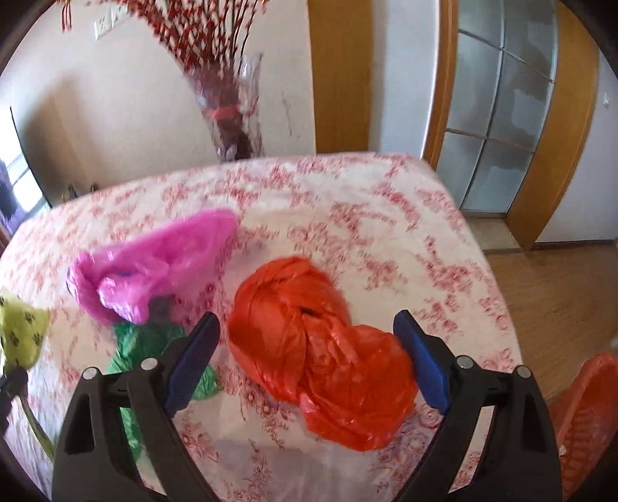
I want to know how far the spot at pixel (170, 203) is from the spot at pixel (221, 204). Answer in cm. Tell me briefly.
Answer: 7.6 cm
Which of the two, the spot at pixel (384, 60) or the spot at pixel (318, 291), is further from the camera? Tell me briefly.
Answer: Looks like the spot at pixel (384, 60).
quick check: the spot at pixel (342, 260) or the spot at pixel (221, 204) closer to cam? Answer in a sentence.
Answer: It looks like the spot at pixel (342, 260) is nearer.
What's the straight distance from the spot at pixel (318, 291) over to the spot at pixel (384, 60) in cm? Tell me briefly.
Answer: 67.6 cm or so.
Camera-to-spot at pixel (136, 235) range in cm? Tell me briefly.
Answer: About 21.5 cm from the camera.
